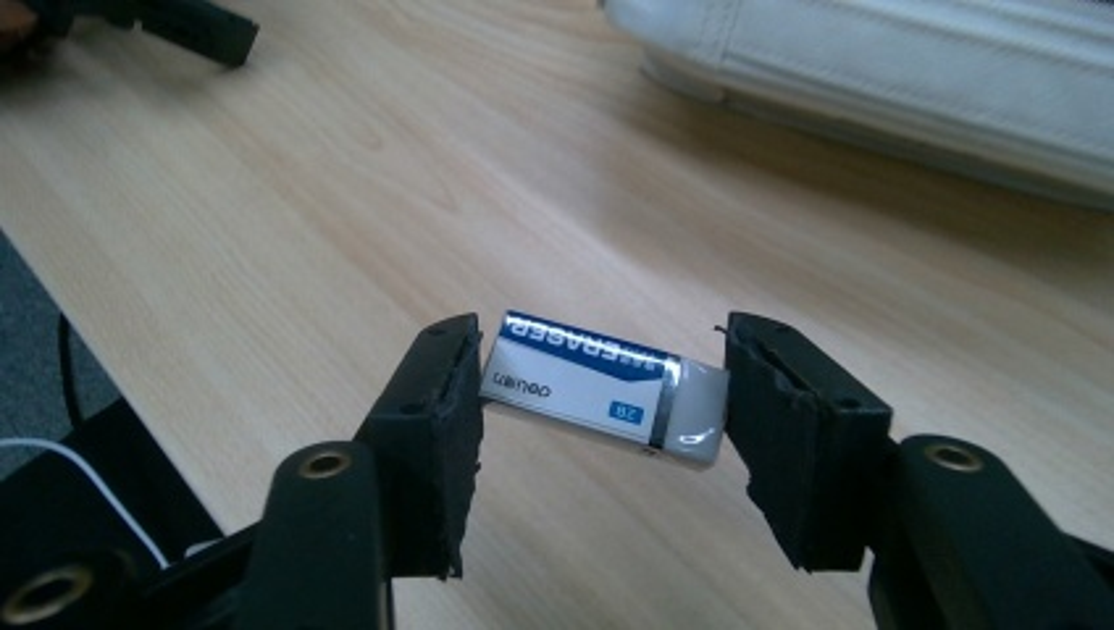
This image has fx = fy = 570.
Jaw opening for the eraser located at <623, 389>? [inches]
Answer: 0.6 inches
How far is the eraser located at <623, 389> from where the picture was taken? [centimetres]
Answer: 9.4 centimetres
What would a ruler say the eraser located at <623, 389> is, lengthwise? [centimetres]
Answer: 4.0 centimetres
